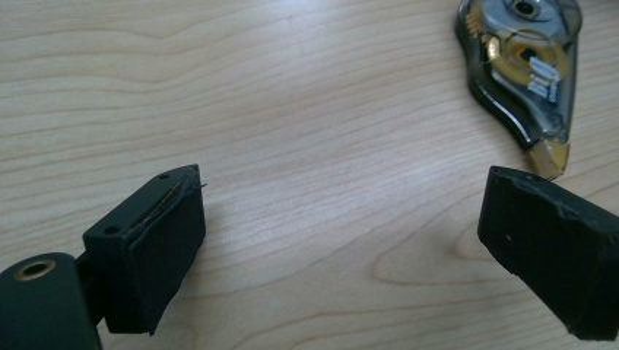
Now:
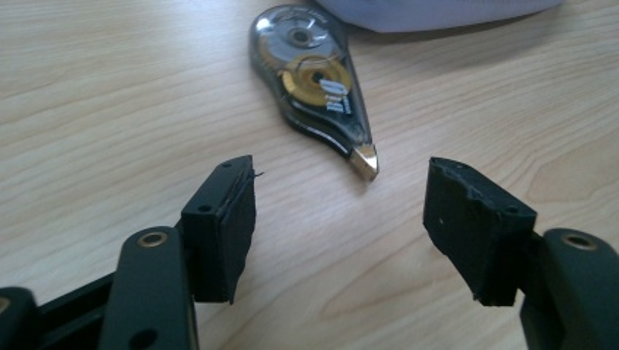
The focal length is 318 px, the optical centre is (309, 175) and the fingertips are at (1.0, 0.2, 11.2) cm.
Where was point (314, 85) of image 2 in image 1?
[521, 61]
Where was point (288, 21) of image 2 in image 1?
out of view
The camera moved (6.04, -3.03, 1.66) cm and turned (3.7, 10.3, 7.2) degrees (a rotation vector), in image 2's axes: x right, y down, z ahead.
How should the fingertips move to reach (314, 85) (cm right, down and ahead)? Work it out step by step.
Match in image 1: (521, 61)
Lens distortion: small
With the camera's turn undone = (521, 61) rotated by (-3.7, -10.3, -7.2) degrees = (431, 73)
Disparity in x = 431 - 314 = 117 px
Pixels from centre = 431 - 309 = 122 px
Depth = (focal length · move right - pixels from centre · move ahead) / disparity = (318 · 6.04 - 122 · 1.66) / 117 = (1920.72 - 202.52) / 117 = 1718.2 / 117 = 14.7 cm
Right of the camera = (x - centre x) · depth / focal length = (314 - 309) · 14.7 / 318 = 0.2 cm
Down from the camera = (y - centre y) · depth / focal length = (85 - 175) · 14.7 / 318 = -4.2 cm
Offset = (right, down, depth) - fingertips = (0.2, -4.2, 14.7) - (1.0, 0.2, 11.2) = (-0.8, -4.4, 3.5) cm
If I closed now, would that point be between the fingertips? no
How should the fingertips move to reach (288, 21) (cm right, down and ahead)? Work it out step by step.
Match in image 1: out of view, so can't triangulate
Depth by eye ≈ 16.2 cm
Right of the camera = (x - centre x) · depth / focal length = (288 - 309) · 16.2 / 318 = -1.1 cm
Down from the camera = (y - centre y) · depth / focal length = (21 - 175) · 16.2 / 318 = -7.8 cm
Offset = (right, down, depth) - fingertips = (-1.1, -7.8, 16.2) - (1.0, 0.2, 11.2) = (-2.1, -8.0, 5.0) cm
If I closed now, would that point be between the fingertips? no
